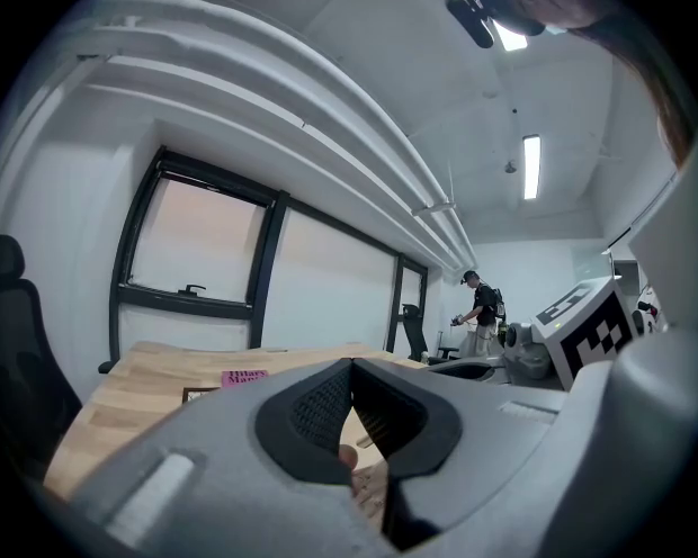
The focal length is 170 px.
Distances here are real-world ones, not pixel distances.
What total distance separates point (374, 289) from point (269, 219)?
1.344 meters

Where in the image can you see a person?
(483, 313)

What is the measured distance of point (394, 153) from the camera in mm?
983

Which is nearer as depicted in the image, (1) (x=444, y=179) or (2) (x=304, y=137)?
(2) (x=304, y=137)

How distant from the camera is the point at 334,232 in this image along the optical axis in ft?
5.199

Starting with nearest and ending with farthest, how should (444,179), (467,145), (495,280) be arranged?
1. (467,145)
2. (444,179)
3. (495,280)

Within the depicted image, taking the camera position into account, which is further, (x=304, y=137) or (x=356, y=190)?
(x=356, y=190)

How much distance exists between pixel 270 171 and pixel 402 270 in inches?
75.01

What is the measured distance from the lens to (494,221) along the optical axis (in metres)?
2.880

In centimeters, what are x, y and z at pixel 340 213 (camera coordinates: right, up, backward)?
(-7.5, 58.0, -143.2)

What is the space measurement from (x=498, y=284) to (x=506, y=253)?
2.141ft

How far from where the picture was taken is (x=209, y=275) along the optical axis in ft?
3.001

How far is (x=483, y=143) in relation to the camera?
5.107 feet

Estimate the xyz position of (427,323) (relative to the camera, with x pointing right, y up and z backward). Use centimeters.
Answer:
(134.0, -76.9, -271.4)

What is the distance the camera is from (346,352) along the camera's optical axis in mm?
1019

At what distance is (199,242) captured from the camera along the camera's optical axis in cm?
86.0

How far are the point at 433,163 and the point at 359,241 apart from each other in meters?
1.881

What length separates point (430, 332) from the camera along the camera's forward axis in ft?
8.684
